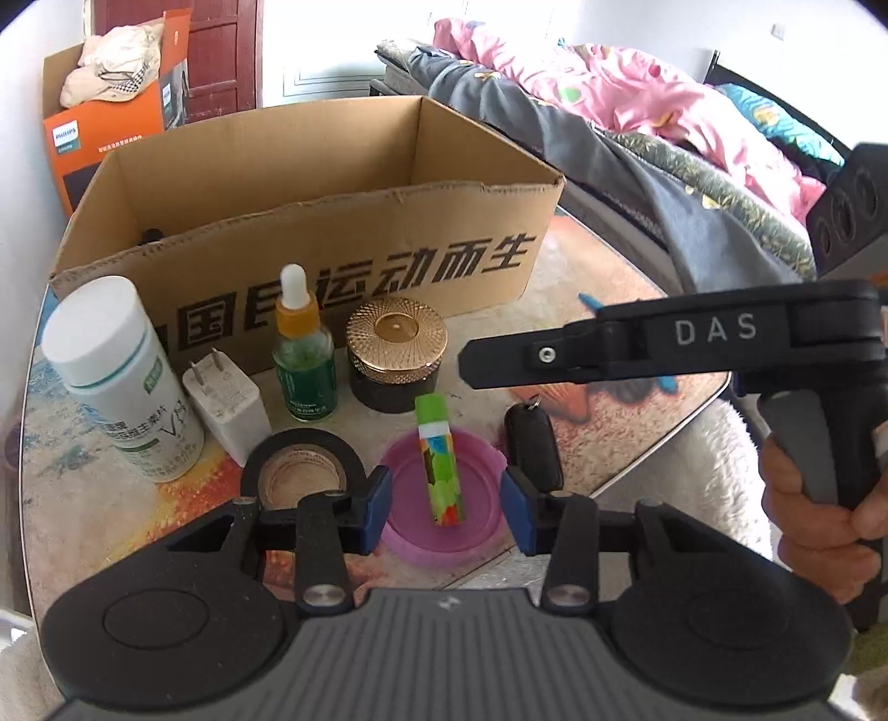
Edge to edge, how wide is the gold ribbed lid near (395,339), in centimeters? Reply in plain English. The width of the gold ribbed lid near (395,339) is 5.5 cm.
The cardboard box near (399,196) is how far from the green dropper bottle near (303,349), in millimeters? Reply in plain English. The cardboard box near (399,196) lies at a distance from the green dropper bottle near (303,349) of about 91 mm.
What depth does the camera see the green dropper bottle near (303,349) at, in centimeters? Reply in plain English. The distance from the camera to the green dropper bottle near (303,349) is 19.2 cm.
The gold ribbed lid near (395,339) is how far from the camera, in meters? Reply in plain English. Looking through the camera, the gold ribbed lid near (395,339) is about 0.224 m away.
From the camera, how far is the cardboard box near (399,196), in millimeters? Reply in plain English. From the viewpoint of this photo, the cardboard box near (399,196) is 198 mm away.
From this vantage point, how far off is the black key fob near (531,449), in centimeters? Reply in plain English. The camera sees the black key fob near (531,449) at a depth of 22.9 cm.
